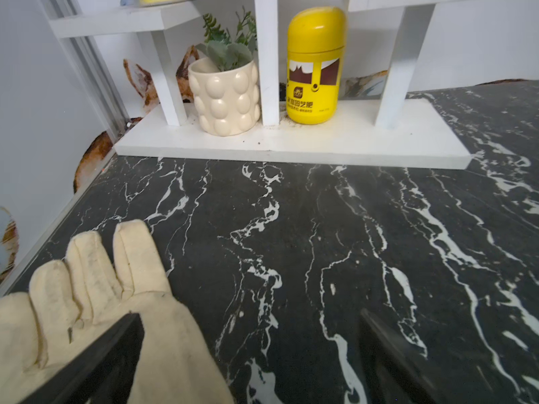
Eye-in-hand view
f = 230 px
> The yellow bottle within 5 inches of the fingers' ends? Reply YES or NO.
NO
> Distance between end-effector fingertips and the cream bubble pot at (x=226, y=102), in inches? Digits only.
10.2
